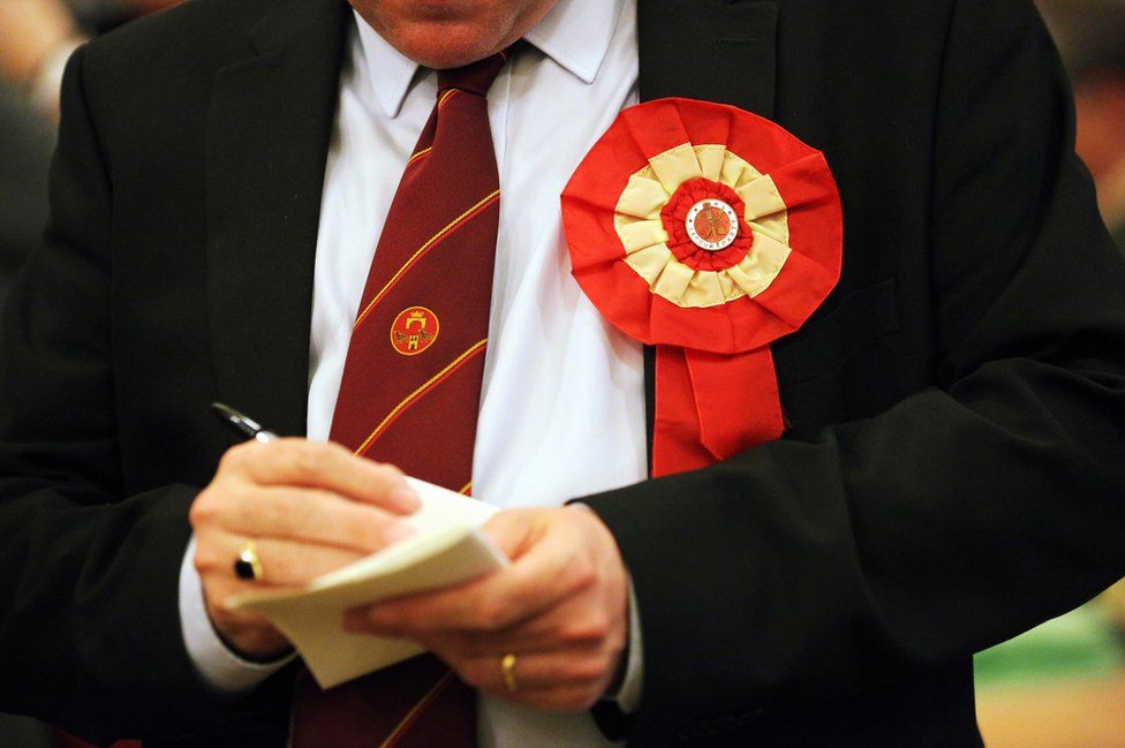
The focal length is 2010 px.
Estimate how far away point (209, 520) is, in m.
1.008
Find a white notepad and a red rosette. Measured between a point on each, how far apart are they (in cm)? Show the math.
White notepad: at (380, 580), depth ≈ 91.6 cm
Red rosette: at (703, 261), depth ≈ 115.2 cm
Gap in the image plane ≈ 22.8 cm
Depth gap = 115.2 - 91.6 = 23.6 cm
Distance = √(gap in the image plane² + depth gap²) = √(22.8² + 23.6²) = 32.8 cm
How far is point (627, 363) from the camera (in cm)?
115.8
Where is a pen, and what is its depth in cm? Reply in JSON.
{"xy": [242, 423], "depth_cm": 105.6}
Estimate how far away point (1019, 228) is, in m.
1.151
